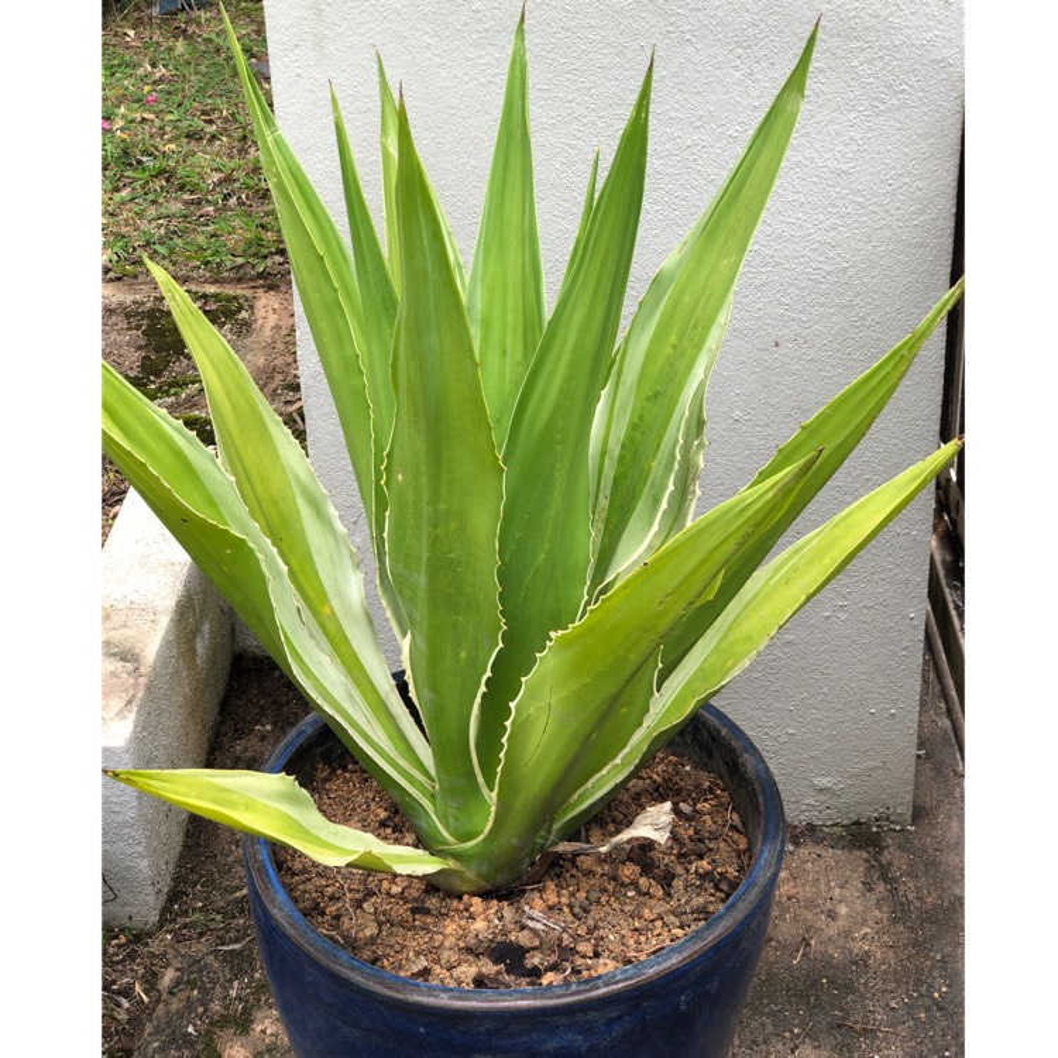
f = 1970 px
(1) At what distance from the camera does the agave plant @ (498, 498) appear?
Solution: 145.4 cm.
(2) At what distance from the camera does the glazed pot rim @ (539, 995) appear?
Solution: 149.8 cm.
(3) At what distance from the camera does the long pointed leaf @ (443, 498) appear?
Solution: 145.4 cm.
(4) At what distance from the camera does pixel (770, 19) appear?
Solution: 189.5 cm.
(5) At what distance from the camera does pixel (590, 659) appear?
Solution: 144.0 cm.
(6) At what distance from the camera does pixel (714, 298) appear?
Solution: 161.4 cm.
